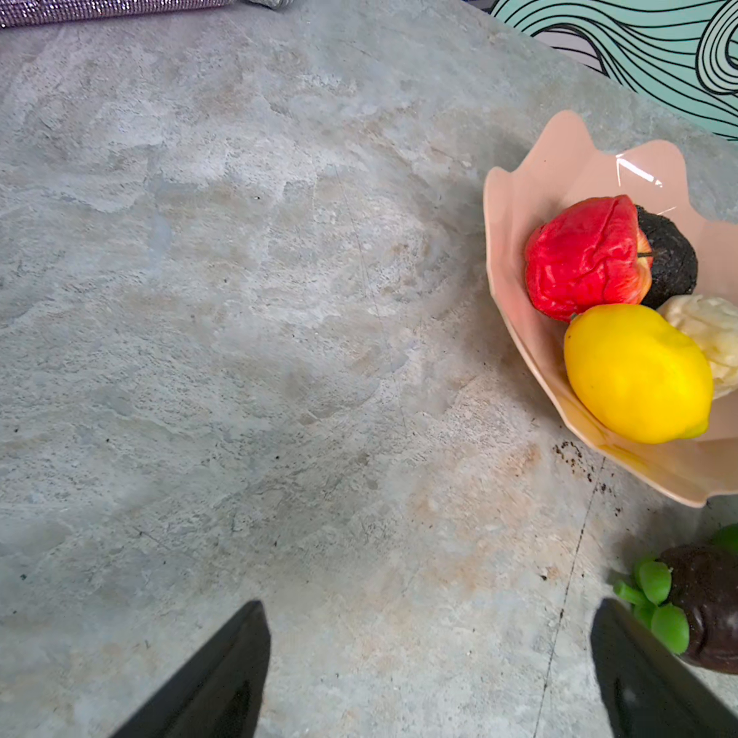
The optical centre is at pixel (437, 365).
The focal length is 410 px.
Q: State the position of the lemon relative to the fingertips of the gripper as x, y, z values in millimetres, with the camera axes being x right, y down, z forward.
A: (109, -57, 122)
